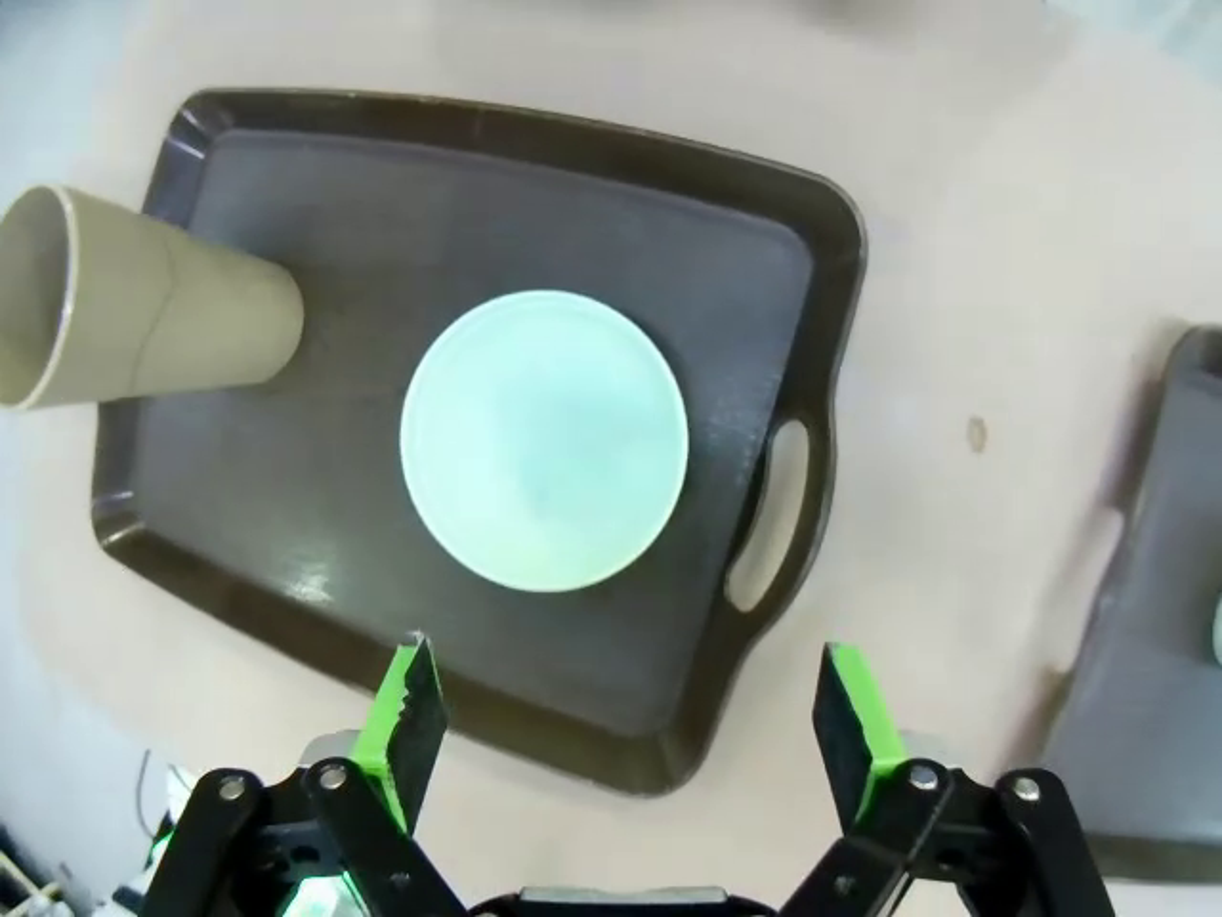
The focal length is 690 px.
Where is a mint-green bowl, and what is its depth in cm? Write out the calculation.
Position in the image: (545, 419)
Edge pixels: (440, 337), (648, 545)
Span in the image = √((648 - 440)² + (545 - 337)²) = 294 px
Physical span ≈ 11.5 cm
Depth = focal length · physical span / span in the image = 690 · 11.5 / 294 = 27.0 cm
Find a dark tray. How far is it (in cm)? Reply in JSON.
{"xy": [256, 501], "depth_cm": 34.8}
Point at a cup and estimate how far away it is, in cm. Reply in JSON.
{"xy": [121, 306], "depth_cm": 19.5}
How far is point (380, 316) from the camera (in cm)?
32.4
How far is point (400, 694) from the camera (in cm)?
12.9
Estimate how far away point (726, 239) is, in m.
0.295
